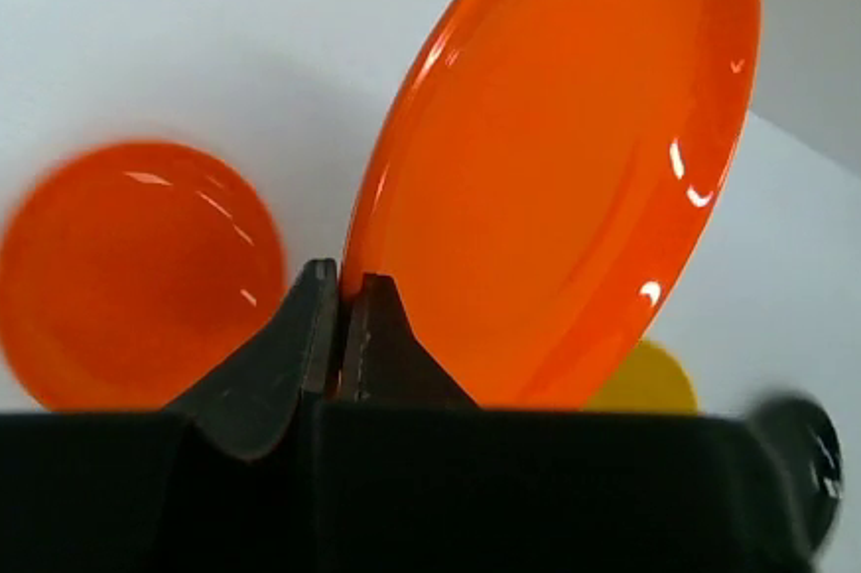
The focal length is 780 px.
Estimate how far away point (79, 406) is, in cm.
38.2
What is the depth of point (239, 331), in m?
0.428
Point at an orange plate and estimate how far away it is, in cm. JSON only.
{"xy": [138, 260], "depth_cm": 40.4}
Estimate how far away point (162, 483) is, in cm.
4.3
